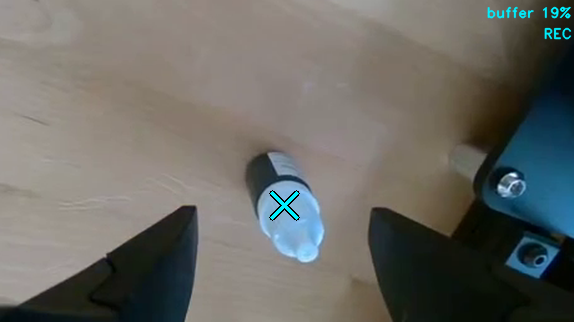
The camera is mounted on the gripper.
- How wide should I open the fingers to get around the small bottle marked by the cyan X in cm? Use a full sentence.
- The estimated width of the small bottle marked by the cyan X is 1.8 centimeters.
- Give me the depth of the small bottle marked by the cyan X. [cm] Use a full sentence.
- The picture puts the small bottle marked by the cyan X at a depth of 11.5 centimeters.
